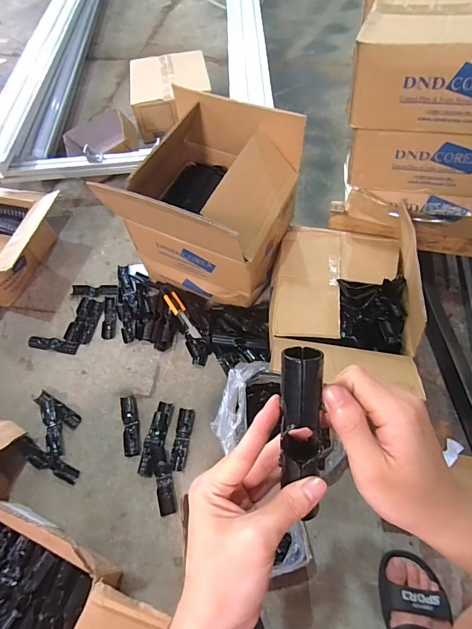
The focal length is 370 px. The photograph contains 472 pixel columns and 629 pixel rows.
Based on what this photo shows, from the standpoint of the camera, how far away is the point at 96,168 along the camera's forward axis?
1.127 meters

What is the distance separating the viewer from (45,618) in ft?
1.795

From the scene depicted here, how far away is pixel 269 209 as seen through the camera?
30.83 inches

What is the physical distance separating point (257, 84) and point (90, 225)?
2.208 feet

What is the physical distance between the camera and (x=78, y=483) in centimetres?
77.8

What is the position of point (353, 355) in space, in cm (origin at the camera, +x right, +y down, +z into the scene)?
(22.8, 8.0, 72.5)

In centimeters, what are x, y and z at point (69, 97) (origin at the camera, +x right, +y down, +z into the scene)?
(-65.5, -85.4, 146.0)

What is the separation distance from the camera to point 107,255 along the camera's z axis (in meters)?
1.086

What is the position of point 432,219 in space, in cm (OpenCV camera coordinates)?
(40.9, -19.8, 77.3)

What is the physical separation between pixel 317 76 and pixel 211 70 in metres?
0.469

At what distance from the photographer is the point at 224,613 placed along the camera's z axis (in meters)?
0.234

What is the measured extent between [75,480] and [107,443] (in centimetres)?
9.3

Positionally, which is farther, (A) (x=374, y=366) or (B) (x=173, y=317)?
(B) (x=173, y=317)

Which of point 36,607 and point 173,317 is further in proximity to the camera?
point 173,317

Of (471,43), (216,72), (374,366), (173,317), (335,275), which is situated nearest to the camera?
(471,43)

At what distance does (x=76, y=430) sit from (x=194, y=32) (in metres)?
1.834

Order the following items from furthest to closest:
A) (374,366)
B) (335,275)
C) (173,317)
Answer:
(173,317) > (335,275) > (374,366)

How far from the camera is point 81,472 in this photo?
79.0 centimetres

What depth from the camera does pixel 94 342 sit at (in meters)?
0.948

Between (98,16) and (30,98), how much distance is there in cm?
104.0

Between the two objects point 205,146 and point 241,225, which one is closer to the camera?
point 241,225

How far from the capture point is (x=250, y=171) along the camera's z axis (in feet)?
2.526

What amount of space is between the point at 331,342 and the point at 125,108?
130.9 centimetres
